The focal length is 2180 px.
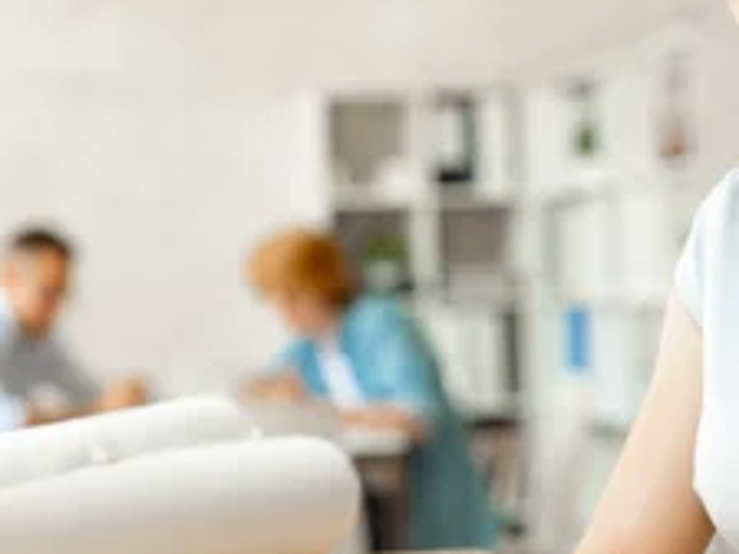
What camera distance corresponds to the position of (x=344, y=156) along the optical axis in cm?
997

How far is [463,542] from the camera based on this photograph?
21.9 ft

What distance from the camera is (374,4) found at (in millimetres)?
9897

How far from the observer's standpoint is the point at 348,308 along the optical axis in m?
7.16

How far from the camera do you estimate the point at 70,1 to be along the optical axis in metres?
9.53

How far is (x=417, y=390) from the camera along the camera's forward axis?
21.7 feet

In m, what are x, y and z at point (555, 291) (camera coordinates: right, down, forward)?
(0.80, 0.06, 9.36)

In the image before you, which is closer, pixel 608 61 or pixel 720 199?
pixel 720 199

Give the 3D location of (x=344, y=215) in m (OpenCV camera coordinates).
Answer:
(-0.11, -0.28, 9.86)

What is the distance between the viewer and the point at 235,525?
1831 millimetres

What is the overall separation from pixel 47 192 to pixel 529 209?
213 centimetres

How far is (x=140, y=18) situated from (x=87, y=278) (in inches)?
46.7

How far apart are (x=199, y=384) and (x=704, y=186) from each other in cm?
348

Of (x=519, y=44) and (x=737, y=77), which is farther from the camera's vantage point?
(x=519, y=44)

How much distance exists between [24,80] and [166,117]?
0.66 metres

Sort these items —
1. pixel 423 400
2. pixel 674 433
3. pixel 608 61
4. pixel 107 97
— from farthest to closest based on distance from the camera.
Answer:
pixel 107 97 > pixel 608 61 > pixel 423 400 > pixel 674 433

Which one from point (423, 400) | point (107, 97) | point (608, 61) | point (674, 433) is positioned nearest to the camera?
point (674, 433)

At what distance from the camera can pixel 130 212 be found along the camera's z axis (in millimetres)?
9789

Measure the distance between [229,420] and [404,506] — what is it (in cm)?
467

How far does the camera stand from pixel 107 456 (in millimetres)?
1845

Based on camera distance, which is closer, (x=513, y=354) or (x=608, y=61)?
(x=608, y=61)

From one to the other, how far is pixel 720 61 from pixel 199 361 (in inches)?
152

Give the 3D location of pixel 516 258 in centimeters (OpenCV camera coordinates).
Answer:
(66, -8, 984)
